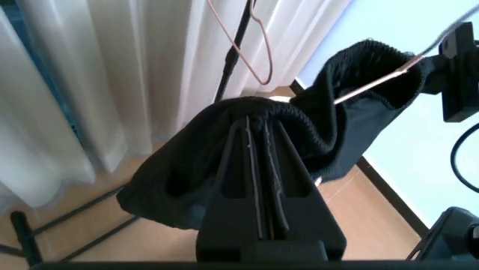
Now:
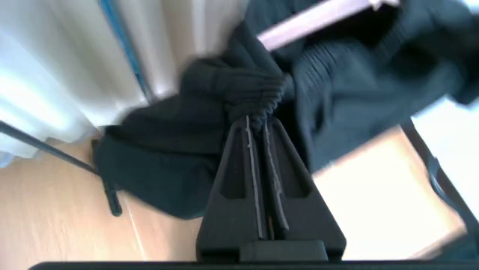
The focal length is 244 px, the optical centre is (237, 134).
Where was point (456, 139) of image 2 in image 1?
[388, 154]
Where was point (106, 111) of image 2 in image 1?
[34, 173]
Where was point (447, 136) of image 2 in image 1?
[380, 154]
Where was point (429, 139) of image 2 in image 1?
[367, 158]
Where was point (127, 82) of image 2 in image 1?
[62, 136]
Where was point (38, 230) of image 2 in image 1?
out of view
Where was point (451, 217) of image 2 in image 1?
[400, 226]
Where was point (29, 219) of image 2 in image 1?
out of view
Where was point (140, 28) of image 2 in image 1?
[78, 75]
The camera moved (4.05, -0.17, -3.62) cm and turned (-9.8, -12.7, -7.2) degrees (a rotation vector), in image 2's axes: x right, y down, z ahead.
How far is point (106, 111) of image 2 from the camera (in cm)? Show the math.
In image 1: (34, 173)
Lens distortion: small
Without the rotation = (34, 173) rotated by (9.8, 12.7, 7.2) degrees = (113, 109)
Disparity in x = 113 − 106 = 7 px, too small to triangulate
Depth ≈ 103.6 cm
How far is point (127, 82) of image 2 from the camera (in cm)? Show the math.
In image 1: (62, 136)
Lens distortion: small
Without the rotation = (62, 136) rotated by (9.8, 12.7, 7.2) degrees = (135, 79)
Disparity in x = 135 − 127 = 8 px, too small to triangulate
Depth ≈ 91.8 cm
